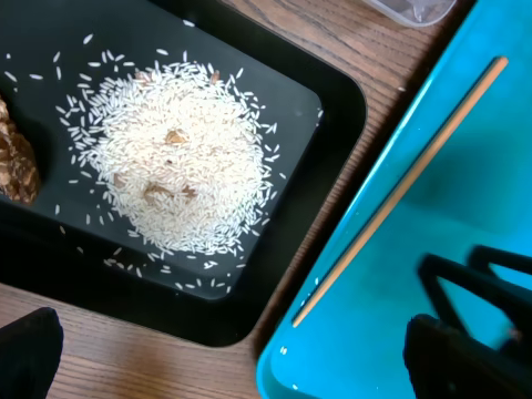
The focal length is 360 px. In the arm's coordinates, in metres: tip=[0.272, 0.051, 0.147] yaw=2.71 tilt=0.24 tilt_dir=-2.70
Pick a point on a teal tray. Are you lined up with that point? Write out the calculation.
Teal tray: pixel (498, 194)
Spot straight below the gripper: (199, 191)
Error right in the image ~ 0.231 m
Error up in the image ~ -0.010 m
Image right, in the arm's axes = (cos(yaw), sin(yaw)) = (cos(2.71), sin(2.71)) = (-0.908, 0.418)
Image up, in the arm's axes = (-sin(yaw), cos(yaw)) = (-0.418, -0.908)
Move = error right * image right + error up * image up = 0.231 * (-0.908, 0.418) + (-0.010) * (-0.418, -0.908) = (-0.206, 0.106) m
Goal = tip + move = (0.272, 0.051) + (-0.206, 0.106) = (0.066, 0.157) m
Length of the move = sqrt((-0.206)**2 + 0.106**2) = 0.232 m
Lined up (within 0.02 m)? 0.232 >= 0.02, so no
